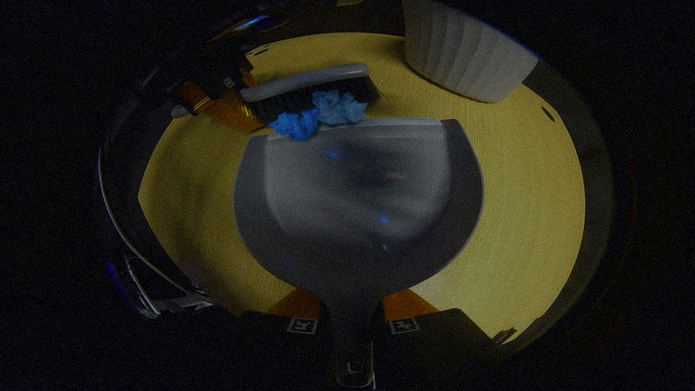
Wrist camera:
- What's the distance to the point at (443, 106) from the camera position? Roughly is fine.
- Depth: 16 cm.
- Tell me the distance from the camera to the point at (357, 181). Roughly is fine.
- The depth is 15 cm.
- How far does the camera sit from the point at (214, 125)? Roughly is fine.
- Approximately 20 cm.
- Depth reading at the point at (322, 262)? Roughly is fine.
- I'd say 14 cm.
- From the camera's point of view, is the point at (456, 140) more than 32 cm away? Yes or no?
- no
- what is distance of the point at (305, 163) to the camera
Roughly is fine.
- Somewhere near 16 cm.
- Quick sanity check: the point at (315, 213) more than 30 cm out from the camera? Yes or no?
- no
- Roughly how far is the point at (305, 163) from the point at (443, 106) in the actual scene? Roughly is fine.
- About 18 cm.
